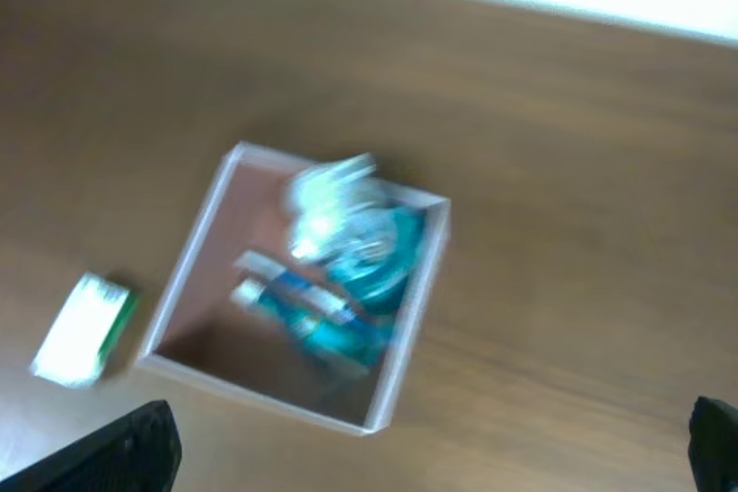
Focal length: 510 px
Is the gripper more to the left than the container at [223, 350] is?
Nope

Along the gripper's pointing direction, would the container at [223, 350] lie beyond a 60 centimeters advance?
Nope

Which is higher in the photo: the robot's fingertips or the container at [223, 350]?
The container at [223, 350]

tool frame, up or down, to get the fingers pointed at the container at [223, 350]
Down

